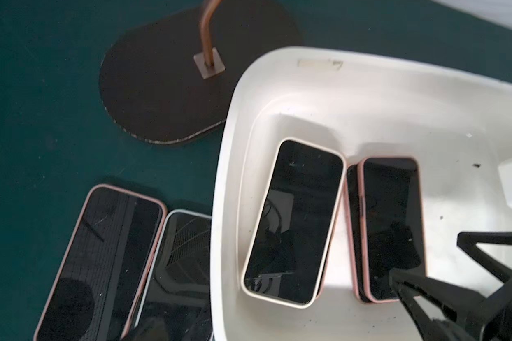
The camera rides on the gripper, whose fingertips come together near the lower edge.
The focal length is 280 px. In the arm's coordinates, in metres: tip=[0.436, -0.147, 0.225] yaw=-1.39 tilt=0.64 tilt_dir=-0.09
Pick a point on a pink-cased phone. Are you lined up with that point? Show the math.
Pink-cased phone: pixel (102, 185)
Going straight down, the gripper lands at: (261, 265)
Error right in the image: about -0.156 m
Error up in the image: about 0.072 m
Image right, in the arm's axes = (cos(yaw), sin(yaw)) = (cos(-1.39), sin(-1.39)) = (0.180, -0.984)
Image up, in the arm's axes = (-sin(yaw), cos(yaw)) = (0.984, 0.180)
Move = error right * image right + error up * image up = -0.156 * (0.180, -0.984) + 0.072 * (0.984, 0.180) = (0.043, 0.166) m
New position = tip + move = (0.436, -0.147) + (0.043, 0.166) = (0.479, 0.019) m
Length of the move = sqrt(0.043^2 + 0.166^2) = 0.171 m
Lined up (within 0.02 m)? 0.171 >= 0.02, so no
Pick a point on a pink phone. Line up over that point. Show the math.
Pink phone: pixel (100, 279)
Going straight down, the gripper lands at: (261, 265)
Error right in the image: about -0.152 m
Error up in the image: about -0.013 m
Image right, in the arm's axes = (cos(yaw), sin(yaw)) = (cos(-1.39), sin(-1.39)) = (0.180, -0.984)
Image up, in the arm's axes = (-sin(yaw), cos(yaw)) = (0.984, 0.180)
Move = error right * image right + error up * image up = -0.152 * (0.180, -0.984) + (-0.013) * (0.984, 0.180) = (-0.040, 0.147) m
New position = tip + move = (0.436, -0.147) + (-0.040, 0.147) = (0.396, 0.000) m
Length of the move = sqrt((-0.040)^2 + 0.147^2) = 0.152 m
Lined up to begin with (within 0.02 m)? 0.152 >= 0.02, so no
